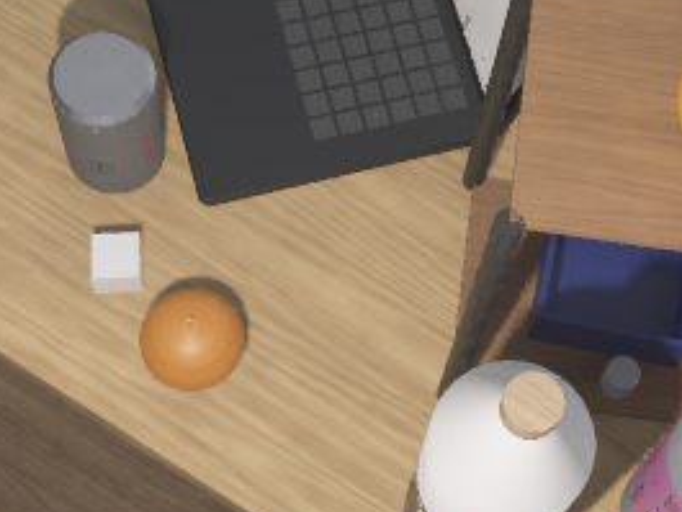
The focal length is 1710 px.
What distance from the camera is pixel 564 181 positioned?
2.806 feet

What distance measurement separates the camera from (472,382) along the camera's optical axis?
89.1cm

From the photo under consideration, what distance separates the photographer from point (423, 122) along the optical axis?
1.200m

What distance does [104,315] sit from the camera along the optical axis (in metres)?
1.157

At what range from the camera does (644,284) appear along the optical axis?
1.167 metres

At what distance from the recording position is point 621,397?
3.739 feet

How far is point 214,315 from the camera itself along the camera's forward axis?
3.604 feet

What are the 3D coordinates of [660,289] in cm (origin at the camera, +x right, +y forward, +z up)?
(21.9, 116.6, -2.3)

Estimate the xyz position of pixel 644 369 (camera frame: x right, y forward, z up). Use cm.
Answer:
(20.5, 115.0, -7.7)

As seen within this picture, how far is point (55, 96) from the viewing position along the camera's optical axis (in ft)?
3.537

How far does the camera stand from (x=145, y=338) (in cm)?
110.3
